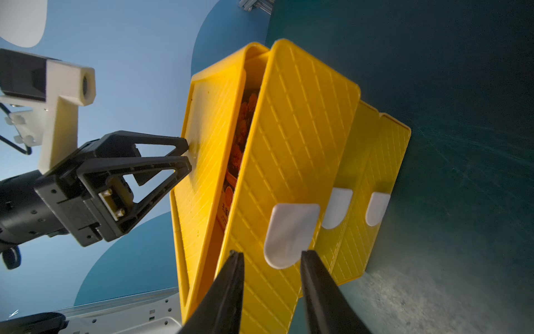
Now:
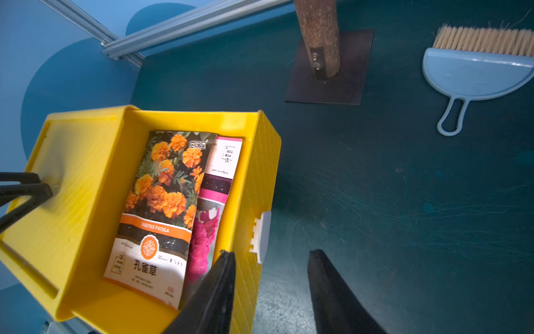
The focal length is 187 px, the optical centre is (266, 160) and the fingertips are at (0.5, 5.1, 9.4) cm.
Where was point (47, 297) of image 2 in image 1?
[183, 295]
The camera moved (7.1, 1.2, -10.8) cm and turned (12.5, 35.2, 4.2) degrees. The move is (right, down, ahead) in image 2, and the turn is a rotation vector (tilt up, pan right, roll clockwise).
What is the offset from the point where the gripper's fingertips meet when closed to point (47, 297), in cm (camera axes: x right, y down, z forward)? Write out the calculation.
Same point in image 1: (183, 295)
Lens distortion: small
Without the rotation = (183, 295) rotated by (-12.5, -35.2, -4.2) degrees = (-115, 587)
Shift in y = 587 − 297 = 290 px
Pixels from centre = 587 − 160 = 427 px
Depth = (focal length × move down − pixels from centre × move ahead) / shift = (187 × 1.2 − 427 × (-10.8)) / 290 = (224.4 − (-4611.6)) / 290 = 4836 / 290 = 16.7 cm
Right of the camera ≈ -19.5 cm
Down from the camera ≈ 11.4 cm
From the fingertips = (right, down, depth) − fingertips = (-19.5, 11.4, 16.7) − (0.5, 5.1, 9.4) = (-20.0, 6.3, 7.3) cm
Between the fingers? no
